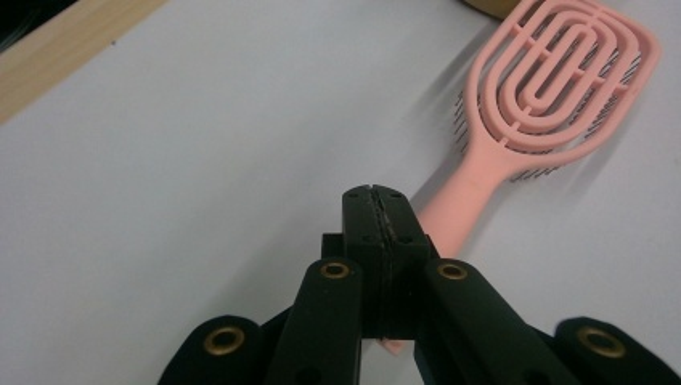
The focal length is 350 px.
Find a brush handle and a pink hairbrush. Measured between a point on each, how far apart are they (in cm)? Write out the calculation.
Brush handle: pixel (447, 217), depth ≈ 15.2 cm
Pink hairbrush: pixel (566, 60), depth ≈ 17.4 cm
Difference across the image ≈ 10.3 cm
Depth difference = 17.4 − 15.2 = 2.2 cm
Distance = √(difference across the image² + depth difference²) = √(10.3² + 2.2²) = 10.5 cm
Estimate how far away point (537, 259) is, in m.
0.17
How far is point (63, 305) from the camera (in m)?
0.17
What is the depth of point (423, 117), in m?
0.20
